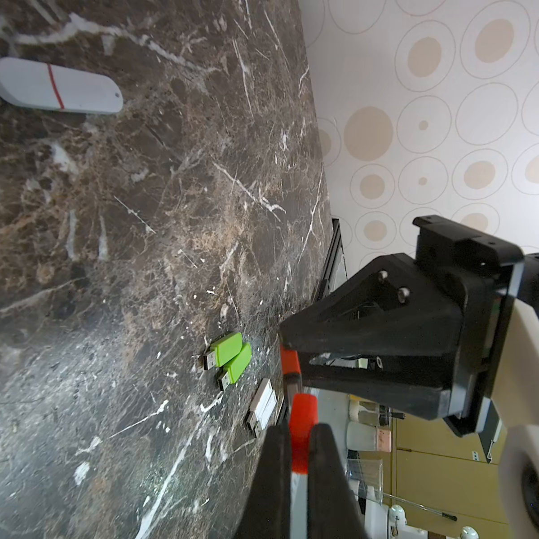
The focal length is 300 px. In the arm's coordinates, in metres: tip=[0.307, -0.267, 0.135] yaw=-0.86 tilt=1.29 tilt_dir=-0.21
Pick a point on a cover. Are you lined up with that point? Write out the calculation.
Cover: at (302, 413)
Going straight down, the gripper lands at: (40, 403)
Error right in the picture ≈ 0.001 m
Error up in the picture ≈ 0.009 m, after correcting for the viewing angle (in raw pixels, the point is below the landing spot)
Picture right, in the arm's axes = (cos(yaw), sin(yaw)) = (cos(-0.86), sin(-0.86)) = (0.652, -0.758)
Picture up, in the arm's axes = (-sin(yaw), cos(yaw)) = (0.758, 0.652)
Move = error right · picture right + error up · picture up = 0.001 · (0.652, -0.758) + 0.009 · (0.758, 0.652) = (0.007, 0.005) m
Goal = tip + move = (0.307, -0.267) + (0.007, 0.005) = (0.314, -0.262) m
Distance to move = √(0.007² + 0.005²) = 0.009 m
Lined up (within 0.02 m)? 0.009 < 0.02, so yes
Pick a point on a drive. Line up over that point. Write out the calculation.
Drive: at (263, 406)
Going straight down, the gripper lands at: (40, 403)
Error right in the picture ≈ 0.224 m
Error up in the picture ≈ -0.054 m
Picture right, in the arm's axes = (cos(yaw), sin(yaw)) = (cos(-0.86), sin(-0.86)) = (0.652, -0.758)
Picture up, in the arm's axes = (-sin(yaw), cos(yaw)) = (0.758, 0.652)
Move = error right · picture right + error up · picture up = 0.224 · (0.652, -0.758) + (-0.054) · (0.758, 0.652) = (0.105, -0.205) m
Goal = tip + move = (0.307, -0.267) + (0.105, -0.205) = (0.412, -0.472) m
Distance to move = √(0.105² + (-0.205)²) = 0.230 m
Lined up before the move (within 0.02 m)? 0.230 ≥ 0.02, so no
